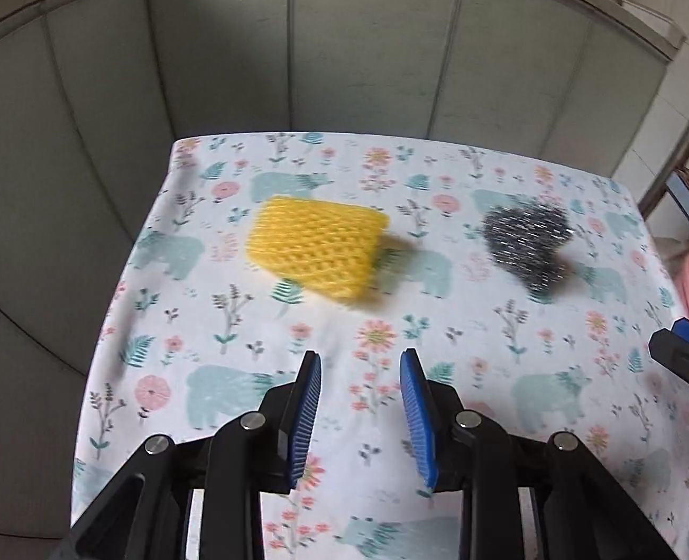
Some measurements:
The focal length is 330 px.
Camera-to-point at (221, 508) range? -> 1.9 inches.
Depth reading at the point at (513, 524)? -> 1.6 inches.
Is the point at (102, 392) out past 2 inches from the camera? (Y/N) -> Y.
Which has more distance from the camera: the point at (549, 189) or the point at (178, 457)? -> The point at (549, 189).
